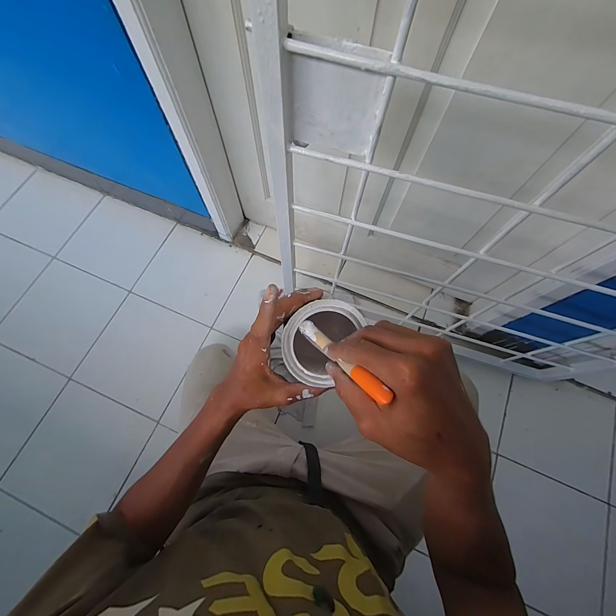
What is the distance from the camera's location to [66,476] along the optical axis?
31.01 inches

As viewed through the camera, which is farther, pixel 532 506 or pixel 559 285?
pixel 532 506

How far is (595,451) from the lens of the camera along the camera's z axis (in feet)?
2.712

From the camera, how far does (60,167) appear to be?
3.536 feet

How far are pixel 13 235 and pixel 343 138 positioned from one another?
122.9 cm

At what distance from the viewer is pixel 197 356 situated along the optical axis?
2.568 feet

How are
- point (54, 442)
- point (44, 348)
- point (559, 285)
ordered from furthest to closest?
point (44, 348)
point (54, 442)
point (559, 285)

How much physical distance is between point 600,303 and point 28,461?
1.383 meters

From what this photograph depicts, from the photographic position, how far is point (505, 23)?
358 millimetres

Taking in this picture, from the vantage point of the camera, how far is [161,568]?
12.43 inches

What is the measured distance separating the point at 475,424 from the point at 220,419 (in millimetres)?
265

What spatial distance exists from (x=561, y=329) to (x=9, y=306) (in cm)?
151.7

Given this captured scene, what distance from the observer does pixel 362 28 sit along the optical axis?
1.382 ft

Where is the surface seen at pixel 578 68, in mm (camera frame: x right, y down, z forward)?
(338, -299, 362)

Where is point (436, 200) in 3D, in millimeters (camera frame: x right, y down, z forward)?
(283, -237, 638)

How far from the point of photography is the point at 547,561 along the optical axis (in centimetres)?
79.5

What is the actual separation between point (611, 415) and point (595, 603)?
1.520 feet

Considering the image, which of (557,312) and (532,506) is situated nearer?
(557,312)

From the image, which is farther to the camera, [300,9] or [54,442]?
[54,442]

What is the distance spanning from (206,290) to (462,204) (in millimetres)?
745

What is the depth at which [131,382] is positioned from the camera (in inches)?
33.36

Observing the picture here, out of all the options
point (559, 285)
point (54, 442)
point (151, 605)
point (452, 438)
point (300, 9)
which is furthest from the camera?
point (54, 442)

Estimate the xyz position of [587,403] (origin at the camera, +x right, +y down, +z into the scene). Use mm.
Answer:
(822, 281, 854)
